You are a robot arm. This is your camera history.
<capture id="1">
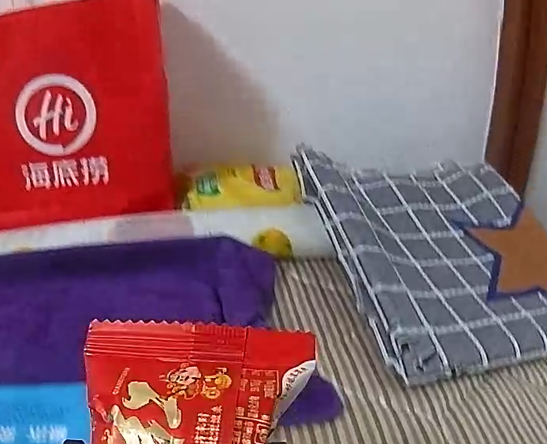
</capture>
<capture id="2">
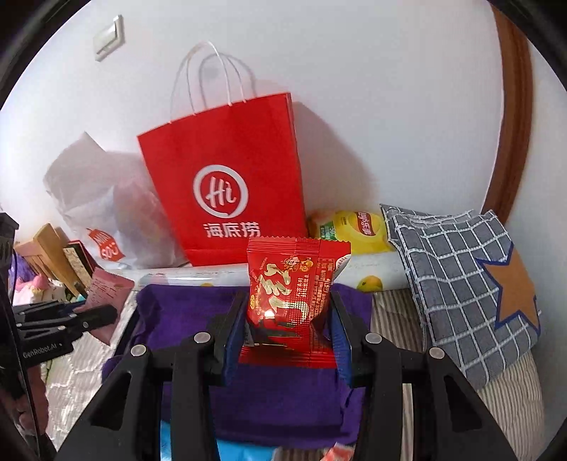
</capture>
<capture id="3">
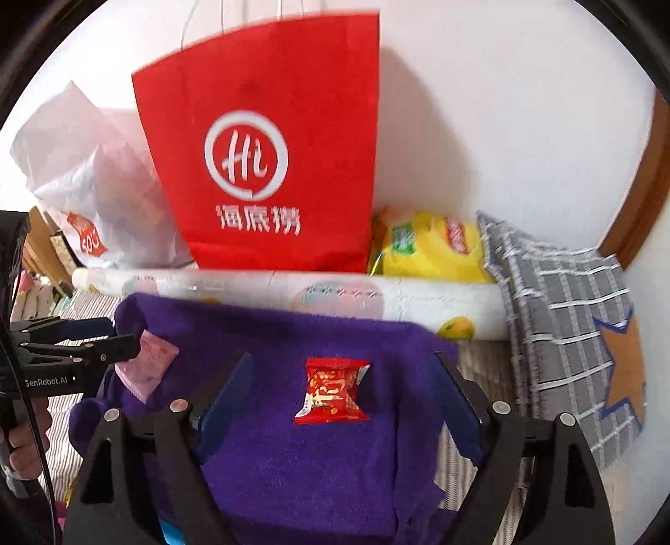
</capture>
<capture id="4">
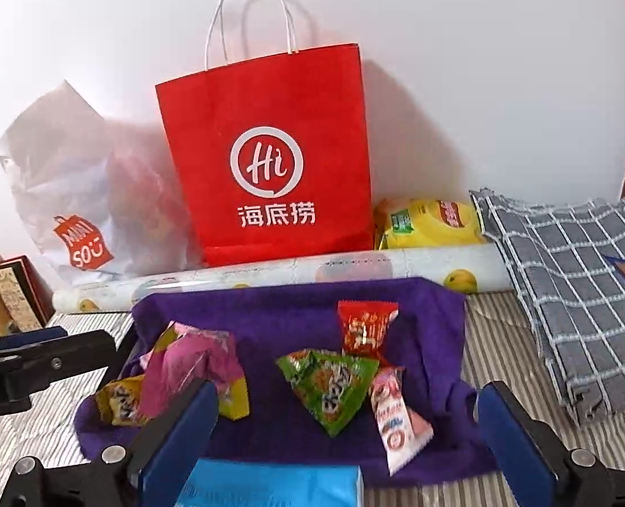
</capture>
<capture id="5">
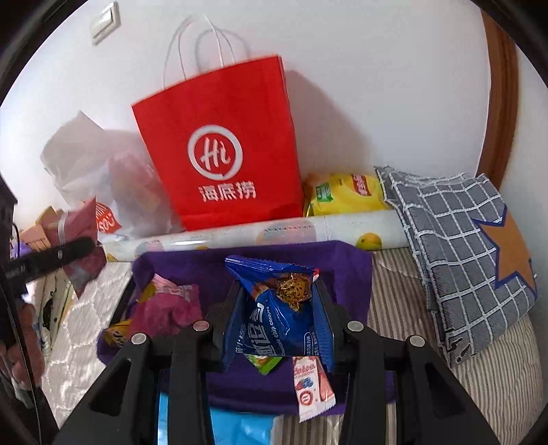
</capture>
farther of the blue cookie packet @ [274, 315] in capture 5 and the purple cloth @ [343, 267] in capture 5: the purple cloth
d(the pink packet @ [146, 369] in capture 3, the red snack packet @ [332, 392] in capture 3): 0.186 metres
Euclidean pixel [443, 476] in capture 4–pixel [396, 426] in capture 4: 0.056 metres
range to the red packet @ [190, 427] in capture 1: 0.092 metres
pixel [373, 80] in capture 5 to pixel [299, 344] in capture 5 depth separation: 0.162 metres
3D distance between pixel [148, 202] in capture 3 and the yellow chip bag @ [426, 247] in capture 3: 0.348 metres
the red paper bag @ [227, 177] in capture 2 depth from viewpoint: 0.273 metres
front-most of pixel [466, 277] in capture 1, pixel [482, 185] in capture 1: pixel [466, 277] in capture 1
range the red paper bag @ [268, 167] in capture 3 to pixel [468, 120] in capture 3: 0.228 metres
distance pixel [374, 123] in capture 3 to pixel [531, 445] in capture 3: 0.196 metres
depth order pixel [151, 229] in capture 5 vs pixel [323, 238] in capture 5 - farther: pixel [151, 229] in capture 5
